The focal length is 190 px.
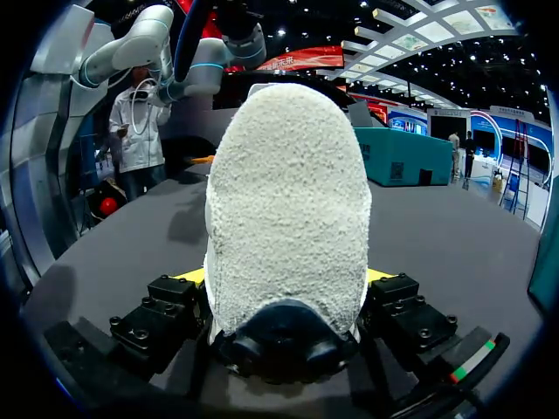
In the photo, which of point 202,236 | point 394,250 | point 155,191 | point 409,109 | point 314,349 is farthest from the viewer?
point 409,109

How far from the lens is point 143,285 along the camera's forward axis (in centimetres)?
12.3

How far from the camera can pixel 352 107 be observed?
829mm

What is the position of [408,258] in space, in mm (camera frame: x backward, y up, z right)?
(-154, -60, 133)

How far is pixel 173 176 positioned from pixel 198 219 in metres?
0.423

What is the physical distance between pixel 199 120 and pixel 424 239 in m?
2.784

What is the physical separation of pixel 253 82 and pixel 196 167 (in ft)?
6.908

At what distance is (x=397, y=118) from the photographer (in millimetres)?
5414

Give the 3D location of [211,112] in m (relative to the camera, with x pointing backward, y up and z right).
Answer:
(-2.274, 1.269, -0.983)

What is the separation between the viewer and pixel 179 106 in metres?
2.174

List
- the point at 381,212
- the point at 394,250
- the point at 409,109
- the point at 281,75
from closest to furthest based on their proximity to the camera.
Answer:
the point at 394,250
the point at 381,212
the point at 281,75
the point at 409,109

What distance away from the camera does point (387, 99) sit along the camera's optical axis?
5.437 m

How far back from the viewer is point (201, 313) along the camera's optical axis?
2.90 inches

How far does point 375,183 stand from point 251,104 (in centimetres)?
44.2

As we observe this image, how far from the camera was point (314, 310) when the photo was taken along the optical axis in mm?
53

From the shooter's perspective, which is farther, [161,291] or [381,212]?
[381,212]

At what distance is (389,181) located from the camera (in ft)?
1.281

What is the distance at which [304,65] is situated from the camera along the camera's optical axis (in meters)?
4.672

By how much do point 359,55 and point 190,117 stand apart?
247.55 inches

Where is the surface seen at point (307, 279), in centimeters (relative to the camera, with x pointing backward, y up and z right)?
(-5.6, -2.5, 0.9)

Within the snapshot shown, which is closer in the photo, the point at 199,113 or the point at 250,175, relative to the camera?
the point at 250,175

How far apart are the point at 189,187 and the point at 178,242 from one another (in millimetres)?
275
